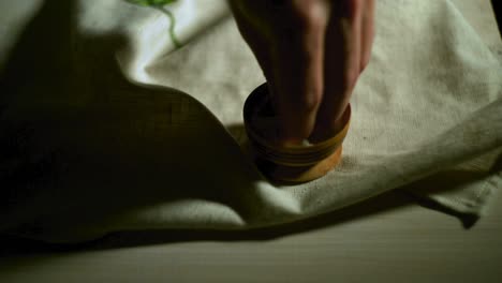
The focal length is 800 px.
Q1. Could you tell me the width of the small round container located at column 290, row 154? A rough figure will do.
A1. 7 cm.

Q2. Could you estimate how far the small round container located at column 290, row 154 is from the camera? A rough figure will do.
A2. 50 cm.

